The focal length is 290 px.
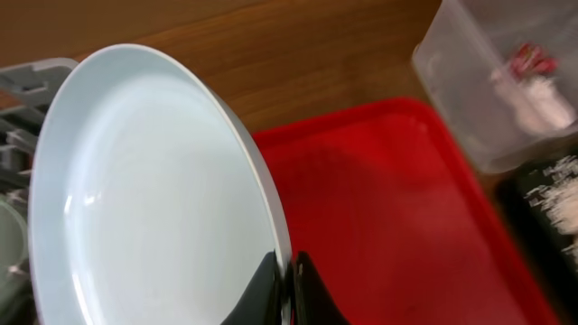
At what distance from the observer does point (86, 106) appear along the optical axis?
149 mm

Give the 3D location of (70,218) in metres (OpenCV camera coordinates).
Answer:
(-0.122, 0.031, 0.162)

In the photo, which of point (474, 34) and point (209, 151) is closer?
point (209, 151)

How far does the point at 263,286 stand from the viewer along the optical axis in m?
0.069

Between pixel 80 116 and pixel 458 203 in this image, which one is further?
pixel 458 203

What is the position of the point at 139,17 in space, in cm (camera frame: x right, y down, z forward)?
(-20.4, -19.9, 39.5)

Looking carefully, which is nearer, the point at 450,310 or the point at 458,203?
the point at 450,310

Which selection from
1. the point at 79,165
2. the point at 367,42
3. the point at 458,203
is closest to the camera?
the point at 79,165

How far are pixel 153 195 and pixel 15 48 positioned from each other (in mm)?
403

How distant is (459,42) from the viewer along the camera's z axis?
0.951 ft

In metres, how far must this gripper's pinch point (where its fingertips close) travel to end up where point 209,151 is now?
0.052

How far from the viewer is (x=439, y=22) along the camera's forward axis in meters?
0.311

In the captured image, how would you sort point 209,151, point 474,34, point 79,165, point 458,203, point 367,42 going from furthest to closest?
point 367,42 > point 458,203 > point 474,34 > point 79,165 > point 209,151

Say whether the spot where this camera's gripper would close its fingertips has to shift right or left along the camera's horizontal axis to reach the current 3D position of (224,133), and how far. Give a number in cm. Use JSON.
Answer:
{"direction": "left", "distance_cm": 2.3}

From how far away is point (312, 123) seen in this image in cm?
33.2

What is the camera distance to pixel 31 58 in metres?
0.364

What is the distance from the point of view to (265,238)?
9.9 cm

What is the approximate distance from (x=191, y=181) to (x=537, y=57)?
1.516 ft

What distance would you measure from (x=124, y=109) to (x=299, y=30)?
0.313 metres

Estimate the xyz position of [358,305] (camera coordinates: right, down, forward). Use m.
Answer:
(0.065, 0.134, 0.275)

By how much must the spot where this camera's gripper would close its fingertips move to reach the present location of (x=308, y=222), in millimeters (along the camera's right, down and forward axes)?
(21, 27, 207)

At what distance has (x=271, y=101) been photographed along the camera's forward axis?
356 millimetres

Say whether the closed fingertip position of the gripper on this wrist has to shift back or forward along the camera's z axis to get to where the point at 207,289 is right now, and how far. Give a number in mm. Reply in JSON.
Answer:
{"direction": "forward", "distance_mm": 22}

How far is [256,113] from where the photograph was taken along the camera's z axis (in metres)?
0.349

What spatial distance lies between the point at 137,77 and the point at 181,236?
73 mm

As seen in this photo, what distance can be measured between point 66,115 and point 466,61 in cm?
33.4

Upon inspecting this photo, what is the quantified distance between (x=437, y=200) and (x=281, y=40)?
277 millimetres
